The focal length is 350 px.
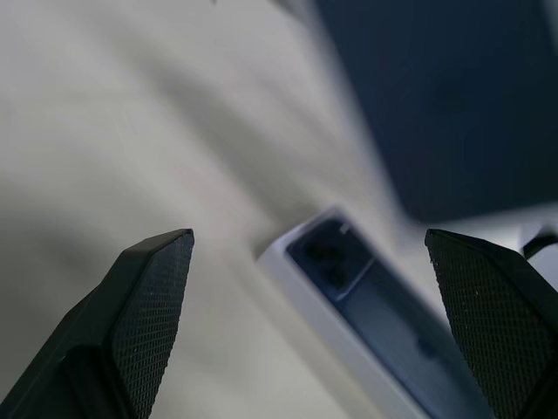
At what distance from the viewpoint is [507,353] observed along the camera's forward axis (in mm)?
66

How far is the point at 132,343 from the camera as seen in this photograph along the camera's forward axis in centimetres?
6.4

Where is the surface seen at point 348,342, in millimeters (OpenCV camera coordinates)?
(38, 74, 188)

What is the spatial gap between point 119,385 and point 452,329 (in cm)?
7.9

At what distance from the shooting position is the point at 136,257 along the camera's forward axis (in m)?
0.07

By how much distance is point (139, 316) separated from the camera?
66mm

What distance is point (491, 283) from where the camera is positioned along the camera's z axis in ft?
0.24

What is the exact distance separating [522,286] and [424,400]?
0.15 metres

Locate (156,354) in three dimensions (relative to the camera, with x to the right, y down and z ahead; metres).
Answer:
(-0.027, 0.032, 0.074)

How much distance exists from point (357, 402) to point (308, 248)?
9.0 cm

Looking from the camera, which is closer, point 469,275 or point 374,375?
point 469,275

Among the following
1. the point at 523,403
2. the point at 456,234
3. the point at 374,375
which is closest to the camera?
the point at 523,403

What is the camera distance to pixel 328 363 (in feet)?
0.64

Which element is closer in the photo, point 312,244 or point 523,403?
point 523,403

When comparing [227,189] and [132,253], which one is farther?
[227,189]

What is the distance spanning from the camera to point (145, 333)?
0.225 feet

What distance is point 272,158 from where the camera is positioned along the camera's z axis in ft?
0.96

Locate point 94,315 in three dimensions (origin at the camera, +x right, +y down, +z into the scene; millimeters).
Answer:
(-33, 19, 60)

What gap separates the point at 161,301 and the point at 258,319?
11.9 centimetres

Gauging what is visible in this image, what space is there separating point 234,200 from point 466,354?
0.18 metres

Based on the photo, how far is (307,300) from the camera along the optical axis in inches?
7.72

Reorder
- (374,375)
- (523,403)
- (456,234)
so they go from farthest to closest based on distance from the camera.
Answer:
(374,375), (456,234), (523,403)
